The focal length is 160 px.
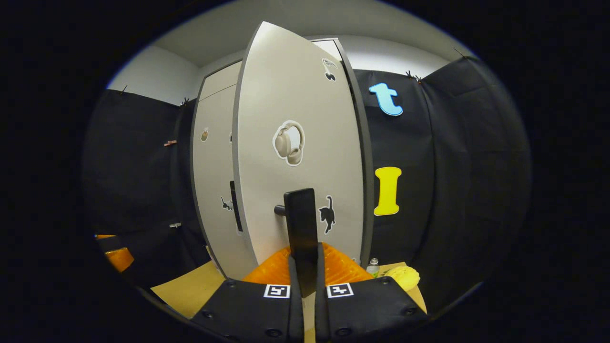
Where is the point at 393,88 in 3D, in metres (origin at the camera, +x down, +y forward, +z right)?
(-0.573, 0.649, 0.511)

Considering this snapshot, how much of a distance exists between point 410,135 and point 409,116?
132mm

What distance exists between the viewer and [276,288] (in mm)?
66

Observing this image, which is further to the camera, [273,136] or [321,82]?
[321,82]

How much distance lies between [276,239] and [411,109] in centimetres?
94.7

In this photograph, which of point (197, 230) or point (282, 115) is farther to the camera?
point (197, 230)

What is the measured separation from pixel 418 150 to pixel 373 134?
0.286m

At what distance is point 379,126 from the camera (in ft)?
2.266

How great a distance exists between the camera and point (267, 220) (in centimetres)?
14.1

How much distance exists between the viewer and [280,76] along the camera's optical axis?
0.513ft

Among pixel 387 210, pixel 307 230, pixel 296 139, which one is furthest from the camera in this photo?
pixel 387 210

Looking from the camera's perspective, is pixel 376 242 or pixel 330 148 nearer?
pixel 330 148

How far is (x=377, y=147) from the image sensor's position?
2.312 feet

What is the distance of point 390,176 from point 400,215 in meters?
0.260

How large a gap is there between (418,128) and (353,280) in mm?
902

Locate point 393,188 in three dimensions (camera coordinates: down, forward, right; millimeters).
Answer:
(81, 705, 460)

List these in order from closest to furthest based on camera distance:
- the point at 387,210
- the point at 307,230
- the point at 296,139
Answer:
1. the point at 307,230
2. the point at 296,139
3. the point at 387,210

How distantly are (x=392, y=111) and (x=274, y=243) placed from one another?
862 millimetres

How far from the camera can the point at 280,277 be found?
0.287 ft

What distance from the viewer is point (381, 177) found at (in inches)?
28.12

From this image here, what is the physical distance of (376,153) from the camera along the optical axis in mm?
709

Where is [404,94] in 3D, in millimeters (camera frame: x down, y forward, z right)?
(-541, 637, 581)

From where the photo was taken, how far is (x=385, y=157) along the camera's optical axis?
703 millimetres
